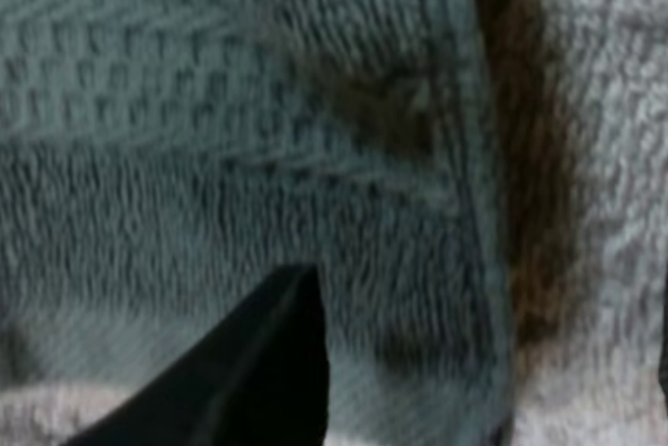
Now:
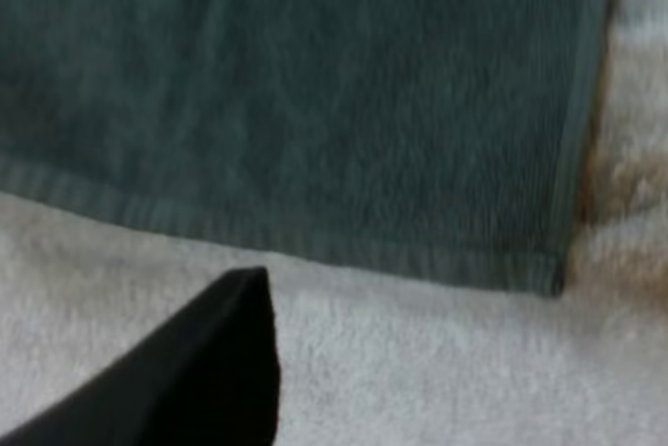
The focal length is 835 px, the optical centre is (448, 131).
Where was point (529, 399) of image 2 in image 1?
out of view
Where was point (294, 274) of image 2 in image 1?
out of view
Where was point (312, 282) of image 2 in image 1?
out of view
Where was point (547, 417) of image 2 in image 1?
out of view
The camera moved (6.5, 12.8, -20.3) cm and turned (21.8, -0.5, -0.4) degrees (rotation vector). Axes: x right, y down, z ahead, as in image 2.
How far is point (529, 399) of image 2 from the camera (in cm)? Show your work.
Match in image 1: out of view, so can't triangulate
Depth by eye ≈ 27.9 cm
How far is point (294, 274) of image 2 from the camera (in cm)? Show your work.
Match in image 1: out of view, so can't triangulate
Depth by eye ≈ 31.5 cm
